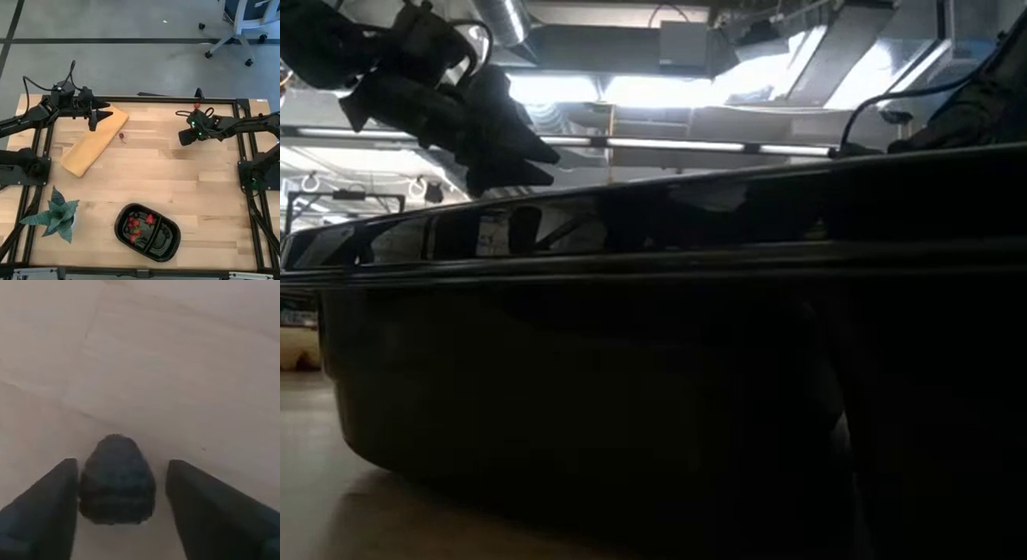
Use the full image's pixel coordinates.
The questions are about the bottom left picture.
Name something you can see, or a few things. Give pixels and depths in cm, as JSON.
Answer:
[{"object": "berry", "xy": [119, 481], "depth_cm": 9.0}]

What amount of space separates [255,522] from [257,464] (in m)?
0.04

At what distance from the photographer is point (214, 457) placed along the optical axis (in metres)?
0.11

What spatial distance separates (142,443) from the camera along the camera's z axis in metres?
0.11

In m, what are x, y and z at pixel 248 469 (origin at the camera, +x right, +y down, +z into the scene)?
(0.034, 0.016, 0.109)

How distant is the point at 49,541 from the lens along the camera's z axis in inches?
2.41

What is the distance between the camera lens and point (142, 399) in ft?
0.36

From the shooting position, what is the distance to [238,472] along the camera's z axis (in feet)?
0.36

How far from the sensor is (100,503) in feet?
0.30

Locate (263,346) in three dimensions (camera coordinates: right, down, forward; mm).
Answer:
(40, -24, 114)

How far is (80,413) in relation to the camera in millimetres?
108

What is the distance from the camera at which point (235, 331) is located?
4.47 inches

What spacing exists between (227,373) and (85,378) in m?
0.05

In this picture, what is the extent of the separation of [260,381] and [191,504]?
49 mm

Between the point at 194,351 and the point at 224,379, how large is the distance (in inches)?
0.53
